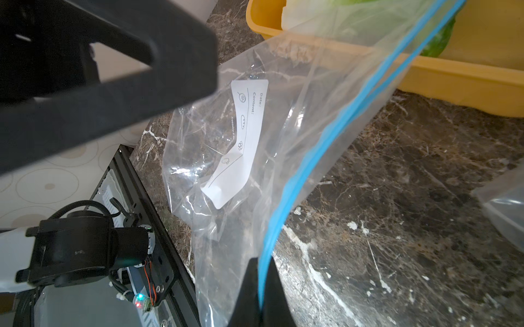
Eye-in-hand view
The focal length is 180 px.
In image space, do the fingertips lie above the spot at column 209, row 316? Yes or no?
yes
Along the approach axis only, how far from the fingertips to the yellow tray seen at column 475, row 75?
75 millimeters
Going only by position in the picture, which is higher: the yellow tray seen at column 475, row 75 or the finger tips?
the yellow tray seen at column 475, row 75
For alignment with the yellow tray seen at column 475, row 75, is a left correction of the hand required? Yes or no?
no
